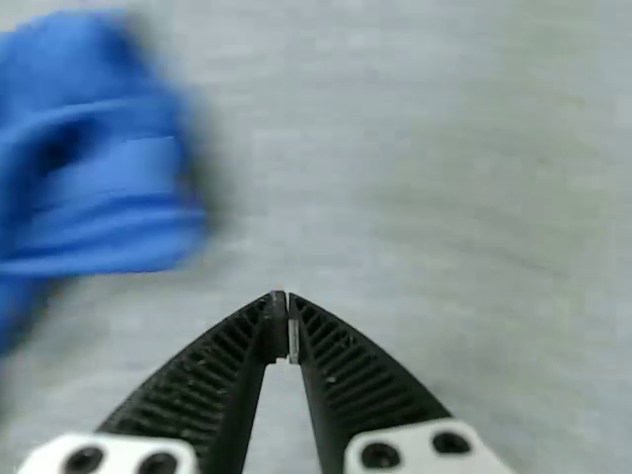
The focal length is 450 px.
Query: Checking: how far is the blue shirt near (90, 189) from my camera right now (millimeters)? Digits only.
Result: 194
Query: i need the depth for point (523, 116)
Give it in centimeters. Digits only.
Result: 20.4
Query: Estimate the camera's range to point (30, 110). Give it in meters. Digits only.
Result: 0.194
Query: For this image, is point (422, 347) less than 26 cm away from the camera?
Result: Yes
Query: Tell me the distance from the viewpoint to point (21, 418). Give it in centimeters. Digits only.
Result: 20.4
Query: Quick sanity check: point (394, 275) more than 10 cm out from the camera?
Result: Yes
